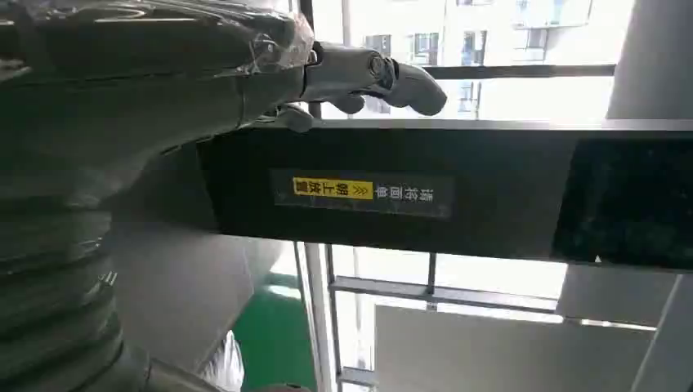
Camera distance of the spot at (x=410, y=130) (meters)? Format: JSON
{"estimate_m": 0.352}
What's the distance from my viewpoint to the spot at (x=511, y=113) (meters)? Format: JSON
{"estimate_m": 2.361}
So how far away from us is the spot at (x=568, y=95) in this picture (meters)? Format: JSON
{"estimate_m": 2.208}
What's the camera's distance to the spot at (x=517, y=205) (meters)? Format: JSON
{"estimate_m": 0.358}
Between the spot at (x=303, y=184) and the spot at (x=517, y=205), what's the distance (meters)? Format: JSON
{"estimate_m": 0.234}
Estimate the true distance between the spot at (x=562, y=133) and the spot at (x=504, y=90). Answer in meters. Format: JSON
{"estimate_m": 2.253}
